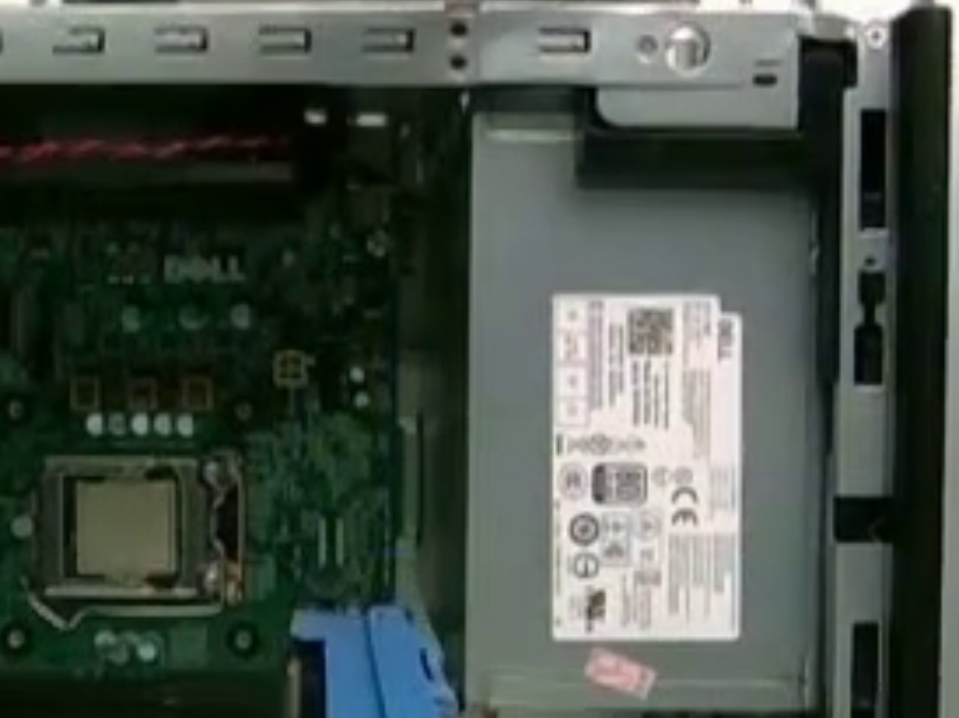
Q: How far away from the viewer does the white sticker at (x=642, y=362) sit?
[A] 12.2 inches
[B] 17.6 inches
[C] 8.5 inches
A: [A] 12.2 inches
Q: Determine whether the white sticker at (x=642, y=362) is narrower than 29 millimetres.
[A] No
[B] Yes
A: [A] No
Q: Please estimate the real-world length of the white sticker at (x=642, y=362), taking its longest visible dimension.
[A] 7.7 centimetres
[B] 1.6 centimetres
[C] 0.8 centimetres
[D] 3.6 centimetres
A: [A] 7.7 centimetres
